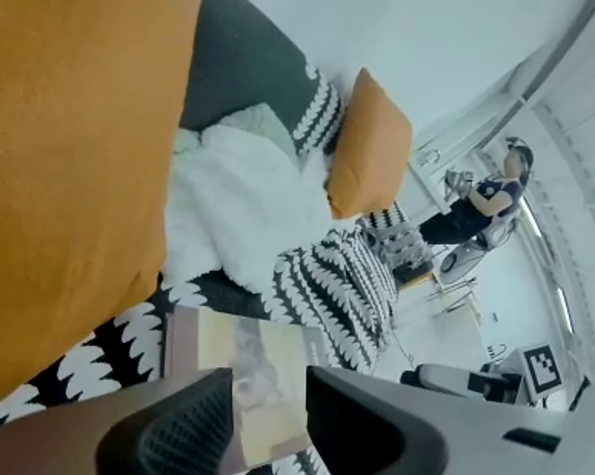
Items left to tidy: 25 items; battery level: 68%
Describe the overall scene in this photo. A dark two-fingered gripper is in front of a book lying on a black and white patterned fabric. Orange and dark cushions and a crumpled white cloth are nearby. In the background, a person wearing headgear stands in a bright white room.
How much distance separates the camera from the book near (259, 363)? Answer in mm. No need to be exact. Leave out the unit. 239
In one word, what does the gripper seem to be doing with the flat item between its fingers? Grasping
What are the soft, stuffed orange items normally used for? Resting or leaning on comfortably
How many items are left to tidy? There are 25 items left to tidy.
